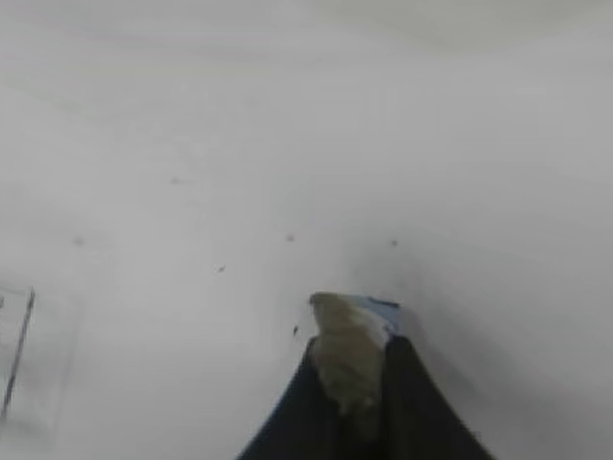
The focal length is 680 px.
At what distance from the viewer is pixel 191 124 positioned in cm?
13.8

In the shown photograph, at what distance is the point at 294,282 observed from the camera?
0.431 feet

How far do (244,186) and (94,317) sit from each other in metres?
0.038

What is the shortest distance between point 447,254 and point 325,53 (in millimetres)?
46

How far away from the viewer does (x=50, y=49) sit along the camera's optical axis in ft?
0.474

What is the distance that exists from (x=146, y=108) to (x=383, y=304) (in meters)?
0.061

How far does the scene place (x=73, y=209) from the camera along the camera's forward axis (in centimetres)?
14.0

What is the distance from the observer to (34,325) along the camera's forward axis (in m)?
0.138

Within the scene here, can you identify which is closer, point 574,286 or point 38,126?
point 574,286

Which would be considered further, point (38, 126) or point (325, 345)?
point (38, 126)

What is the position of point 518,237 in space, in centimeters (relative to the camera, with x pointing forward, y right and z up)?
(12.5, 4.0, -0.1)

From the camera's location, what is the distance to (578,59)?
0.126 m

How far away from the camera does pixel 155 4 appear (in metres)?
0.142

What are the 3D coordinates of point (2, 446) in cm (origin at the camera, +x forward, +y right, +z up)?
(13.7, -5.8, -4.1)

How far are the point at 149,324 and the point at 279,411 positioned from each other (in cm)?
5.0

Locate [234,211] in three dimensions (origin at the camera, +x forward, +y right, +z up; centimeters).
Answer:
(13.5, -1.4, 0.4)

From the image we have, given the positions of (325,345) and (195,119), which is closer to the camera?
(325,345)

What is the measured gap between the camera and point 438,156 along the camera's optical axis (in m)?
0.129

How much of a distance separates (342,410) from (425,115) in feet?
0.202

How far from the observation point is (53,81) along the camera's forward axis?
0.143m
